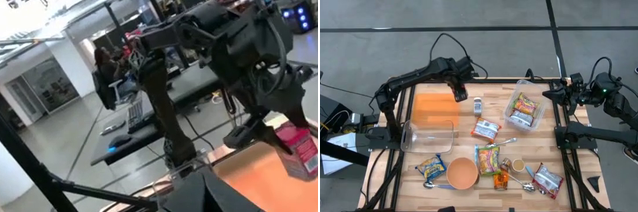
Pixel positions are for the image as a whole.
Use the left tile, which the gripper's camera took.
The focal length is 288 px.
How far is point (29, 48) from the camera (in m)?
4.987
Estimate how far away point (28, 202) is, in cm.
387.7
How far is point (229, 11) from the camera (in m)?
0.437
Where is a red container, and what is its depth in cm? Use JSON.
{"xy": [299, 150], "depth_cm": 46.5}
